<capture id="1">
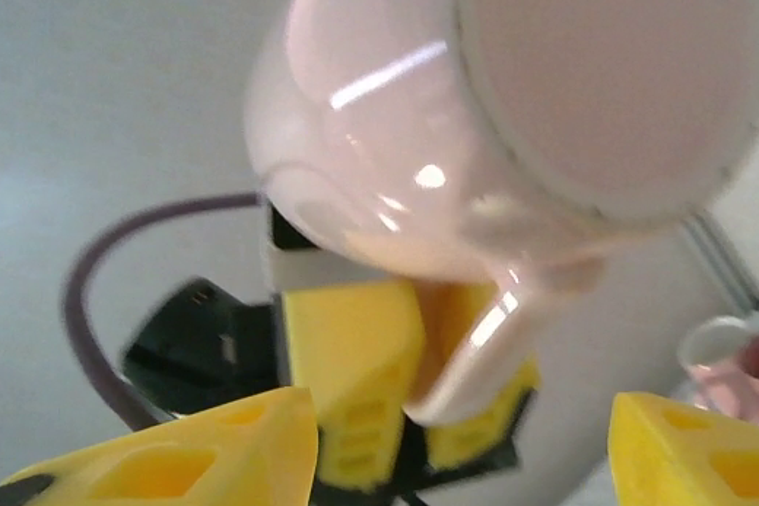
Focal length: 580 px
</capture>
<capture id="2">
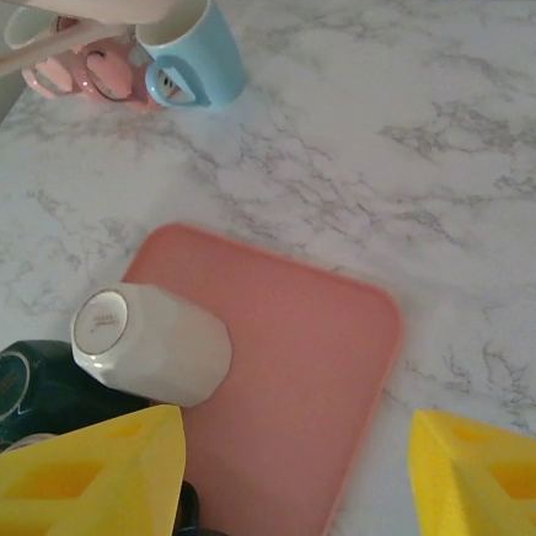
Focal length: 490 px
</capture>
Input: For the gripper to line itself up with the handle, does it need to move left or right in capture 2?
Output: left
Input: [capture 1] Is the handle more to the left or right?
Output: right
